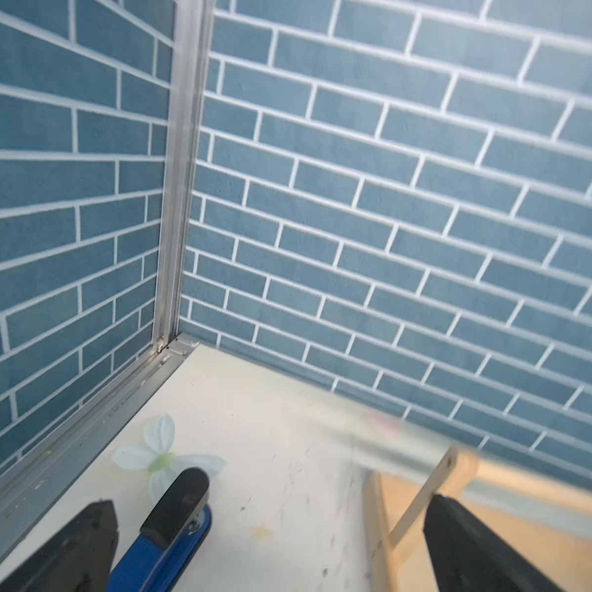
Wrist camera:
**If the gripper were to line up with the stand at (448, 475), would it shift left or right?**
right

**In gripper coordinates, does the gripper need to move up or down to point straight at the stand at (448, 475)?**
down

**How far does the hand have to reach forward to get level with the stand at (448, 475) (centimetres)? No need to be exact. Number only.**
10

